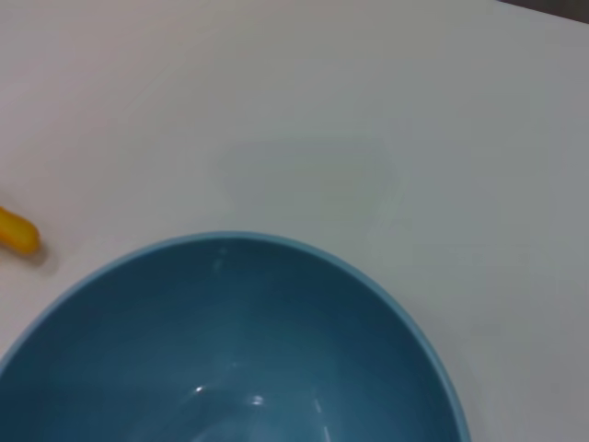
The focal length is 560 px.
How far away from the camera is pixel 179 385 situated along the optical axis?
9.30 inches

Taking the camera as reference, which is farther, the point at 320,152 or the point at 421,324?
the point at 320,152

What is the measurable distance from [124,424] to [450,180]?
0.671 ft

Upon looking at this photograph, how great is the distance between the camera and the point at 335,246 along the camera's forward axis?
0.286 m

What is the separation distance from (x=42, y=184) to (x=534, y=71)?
0.310 m

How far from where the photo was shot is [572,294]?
265 mm

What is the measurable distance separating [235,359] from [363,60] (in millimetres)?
229

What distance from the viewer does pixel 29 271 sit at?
0.283 meters

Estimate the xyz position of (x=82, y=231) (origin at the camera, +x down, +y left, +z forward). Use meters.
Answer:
(0.005, 0.116, 0.297)

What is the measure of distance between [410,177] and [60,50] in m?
0.264

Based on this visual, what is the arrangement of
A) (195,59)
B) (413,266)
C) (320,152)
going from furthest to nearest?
(195,59)
(320,152)
(413,266)

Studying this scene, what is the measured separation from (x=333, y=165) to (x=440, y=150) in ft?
0.207

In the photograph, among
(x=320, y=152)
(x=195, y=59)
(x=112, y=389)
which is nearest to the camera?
(x=112, y=389)

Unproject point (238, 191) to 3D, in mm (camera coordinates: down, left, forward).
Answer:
(-17, 35, 310)

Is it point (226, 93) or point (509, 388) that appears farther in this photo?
point (226, 93)

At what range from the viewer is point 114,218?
30.2 centimetres

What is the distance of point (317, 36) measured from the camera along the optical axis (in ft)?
1.301

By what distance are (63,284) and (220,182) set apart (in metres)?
0.097

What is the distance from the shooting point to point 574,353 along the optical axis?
0.248 metres

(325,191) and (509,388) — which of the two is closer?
(509,388)

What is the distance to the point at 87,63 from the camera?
1.269ft

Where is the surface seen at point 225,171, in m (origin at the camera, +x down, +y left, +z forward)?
(-0.029, 0.044, 0.320)

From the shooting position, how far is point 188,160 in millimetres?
327
